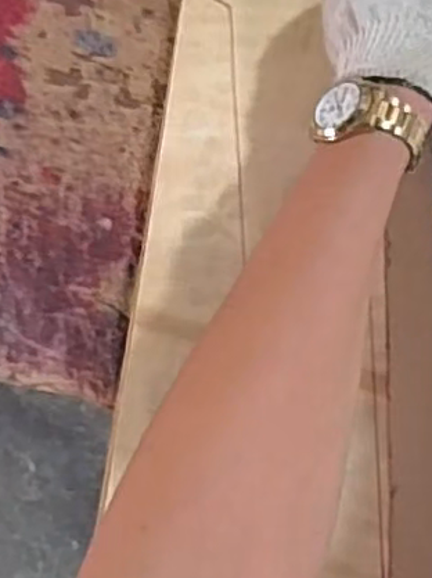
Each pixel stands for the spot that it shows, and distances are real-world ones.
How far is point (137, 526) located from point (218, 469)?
0.034 m

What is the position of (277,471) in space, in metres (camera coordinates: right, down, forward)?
(0.024, 0.068, 0.320)

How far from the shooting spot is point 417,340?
510mm

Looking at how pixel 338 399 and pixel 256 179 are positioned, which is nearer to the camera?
pixel 338 399

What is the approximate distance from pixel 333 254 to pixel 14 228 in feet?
0.989

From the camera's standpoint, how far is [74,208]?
1.901 feet

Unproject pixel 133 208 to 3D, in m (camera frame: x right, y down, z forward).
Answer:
(-0.056, -0.055, 0.568)

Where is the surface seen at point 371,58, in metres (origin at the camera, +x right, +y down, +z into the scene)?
(0.079, -0.117, 0.406)

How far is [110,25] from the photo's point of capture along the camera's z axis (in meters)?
0.546

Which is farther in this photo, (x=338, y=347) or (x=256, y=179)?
(x=256, y=179)

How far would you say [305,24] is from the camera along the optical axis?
19.51 inches

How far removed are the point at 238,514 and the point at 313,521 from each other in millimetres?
33

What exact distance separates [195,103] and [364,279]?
0.210m

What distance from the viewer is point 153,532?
1.008 ft

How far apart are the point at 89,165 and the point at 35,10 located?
0.111 meters

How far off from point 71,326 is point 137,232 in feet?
0.275

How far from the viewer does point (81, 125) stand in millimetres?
565

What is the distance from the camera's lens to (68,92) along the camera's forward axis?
56.2cm

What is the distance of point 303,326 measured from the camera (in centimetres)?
34.4

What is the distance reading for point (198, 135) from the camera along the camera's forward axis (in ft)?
1.719
